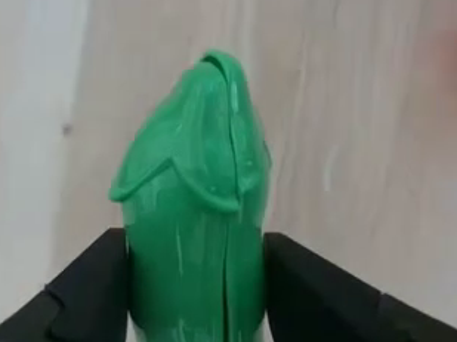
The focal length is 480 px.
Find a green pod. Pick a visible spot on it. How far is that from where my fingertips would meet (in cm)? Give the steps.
Where the fingertips would meet: at (206, 258), depth ≈ 11.0 cm
Green pod: at (193, 224), depth ≈ 8.8 cm
Forward = object depth - fingertip depth = 8.8 - 11.0 = -2.2 cm
Right of the fingertips ≈ -0.4 cm
Down from the fingertips ≈ -1.0 cm
Total distance = sqrt(forward^2 + right^2 + down^2) = sqrt((-2.2)^2 + (-0.4)^2 + (-1.0)^2) = 2.4 cm
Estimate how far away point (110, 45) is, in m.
0.206
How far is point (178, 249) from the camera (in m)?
0.089
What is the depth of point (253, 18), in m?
0.205
